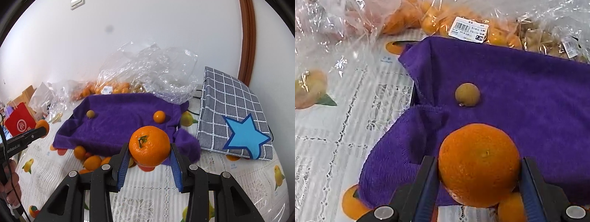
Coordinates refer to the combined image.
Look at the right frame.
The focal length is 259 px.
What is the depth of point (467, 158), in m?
0.11
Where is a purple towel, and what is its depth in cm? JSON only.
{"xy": [525, 142], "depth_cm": 27.9}
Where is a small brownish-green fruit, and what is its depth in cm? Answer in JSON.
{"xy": [467, 95], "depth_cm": 28.9}
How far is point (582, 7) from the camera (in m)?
0.40
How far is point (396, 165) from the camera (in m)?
0.19
